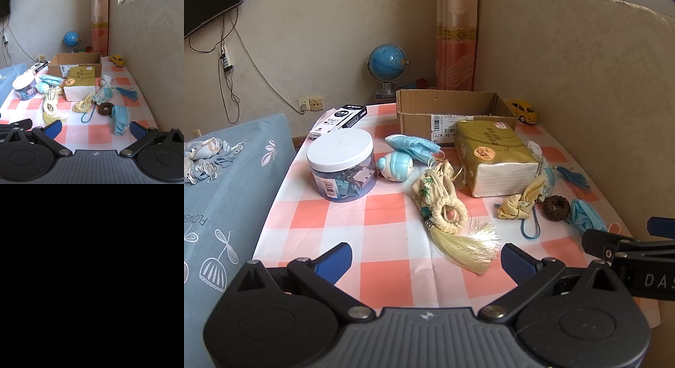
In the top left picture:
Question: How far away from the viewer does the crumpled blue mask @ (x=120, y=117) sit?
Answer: 9.1 inches

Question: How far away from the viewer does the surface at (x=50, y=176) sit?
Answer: 1.3 inches

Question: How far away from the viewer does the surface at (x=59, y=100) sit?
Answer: 13.6 inches

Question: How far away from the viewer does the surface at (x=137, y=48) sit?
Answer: 15.2 inches

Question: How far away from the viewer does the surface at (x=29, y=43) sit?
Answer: 47.9 inches

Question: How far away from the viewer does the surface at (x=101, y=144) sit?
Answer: 8.8 inches

